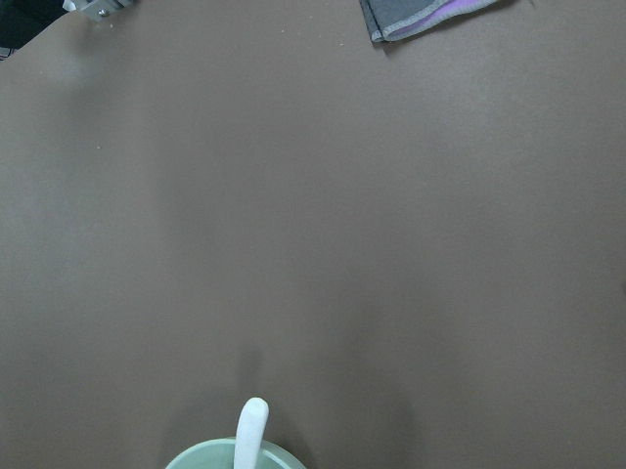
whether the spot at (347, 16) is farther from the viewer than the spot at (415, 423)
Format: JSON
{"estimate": true}
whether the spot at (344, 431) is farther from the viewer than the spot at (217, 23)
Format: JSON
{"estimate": false}
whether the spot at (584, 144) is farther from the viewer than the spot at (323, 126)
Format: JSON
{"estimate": false}
